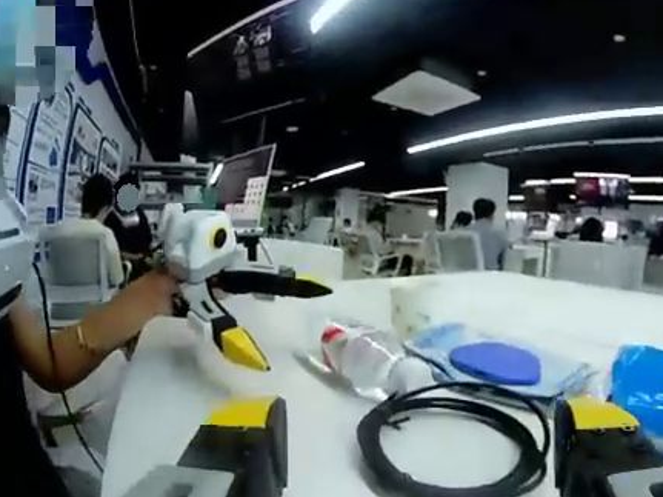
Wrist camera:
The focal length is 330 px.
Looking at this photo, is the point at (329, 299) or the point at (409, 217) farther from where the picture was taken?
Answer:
The point at (409, 217)
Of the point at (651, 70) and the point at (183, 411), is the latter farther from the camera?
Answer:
Nope
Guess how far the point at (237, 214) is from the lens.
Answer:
101.2 centimetres
